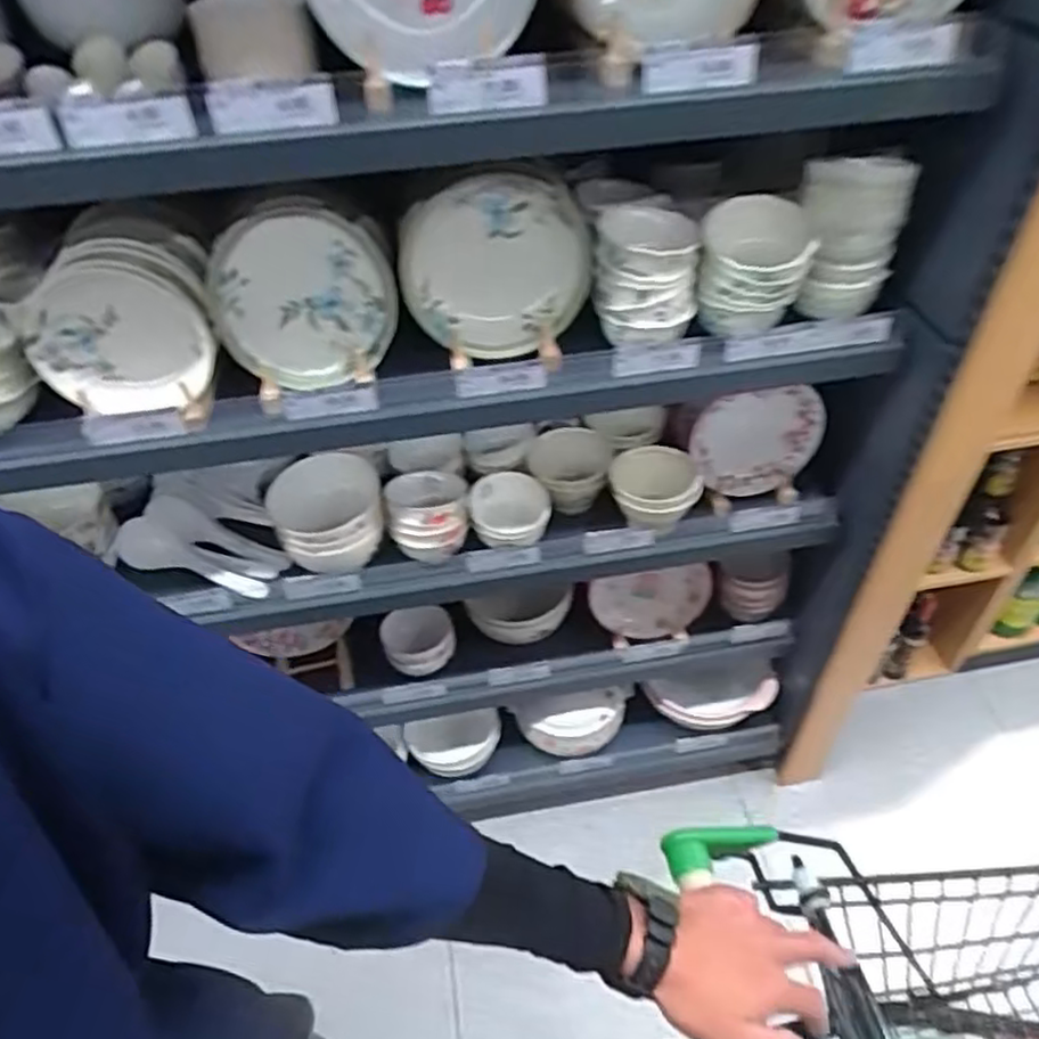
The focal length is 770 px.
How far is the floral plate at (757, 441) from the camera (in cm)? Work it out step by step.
Edges: (689, 441), (822, 441)
Actual span ≈ 20.5 cm
Apparent span = 822 − 689 = 133 px
Distance from the camera = focal length × actual span ÷ apparent span = 770 × 20.5 ÷ 133 = 118.7 cm
